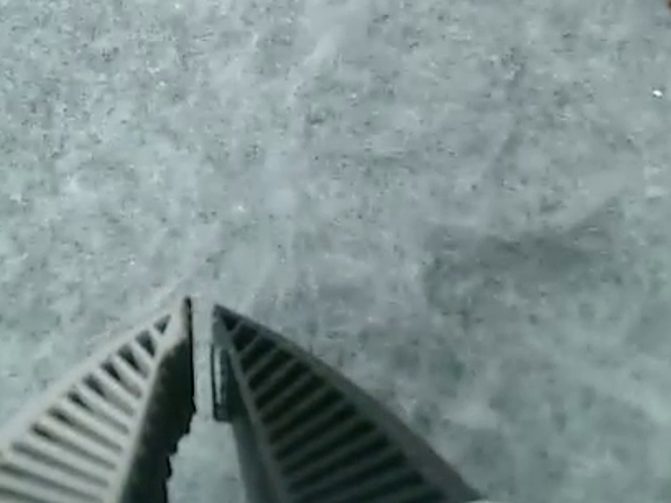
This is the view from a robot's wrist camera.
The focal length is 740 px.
[request] Estimate depth: point (489, 92). I need it in centimetres. Tell me briefly.
[reply] 18.4 cm or so.
[request] How far into the scene is point (311, 64), counting from the camera (centimetres)? Answer in a sentence.
[reply] I'd estimate 18.1 cm.
[request] So how far away from us is point (523, 148) in this picture (centimetres)? Answer in a sentence.
[reply] I'd estimate 17.9 cm.
